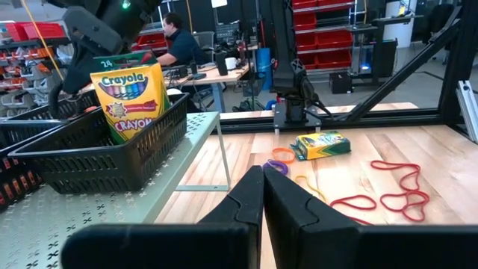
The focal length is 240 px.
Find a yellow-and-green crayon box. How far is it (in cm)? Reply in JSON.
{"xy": [130, 89], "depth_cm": 26.7}
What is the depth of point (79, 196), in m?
0.220
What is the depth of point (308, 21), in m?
3.511
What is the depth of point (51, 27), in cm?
225.0
